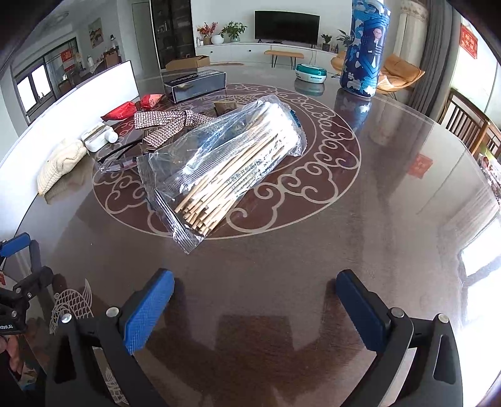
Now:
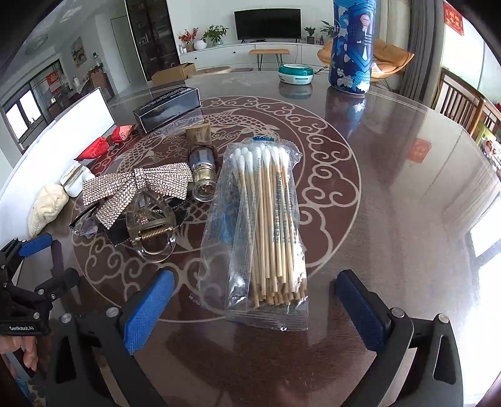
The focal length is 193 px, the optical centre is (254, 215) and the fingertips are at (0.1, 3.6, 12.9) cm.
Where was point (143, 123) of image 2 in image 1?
[174, 93]
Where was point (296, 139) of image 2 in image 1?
[309, 121]
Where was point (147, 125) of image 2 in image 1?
[177, 96]
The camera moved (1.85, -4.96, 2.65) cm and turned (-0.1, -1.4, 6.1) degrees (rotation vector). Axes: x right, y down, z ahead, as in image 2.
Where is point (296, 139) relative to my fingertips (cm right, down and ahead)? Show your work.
Match in image 1: (309, 121)
Lens distortion: too large to triangulate
Estimated depth ≈ 19.8 cm
Right of the camera ≈ 4.7 cm
Down from the camera ≈ -8.3 cm
From the fingertips = (right, down, depth) − fingertips = (4.7, -8.3, 19.8) − (0.1, 3.6, 12.9) = (4.6, -11.9, 6.9) cm
Would closing now pinch that exact spot? no
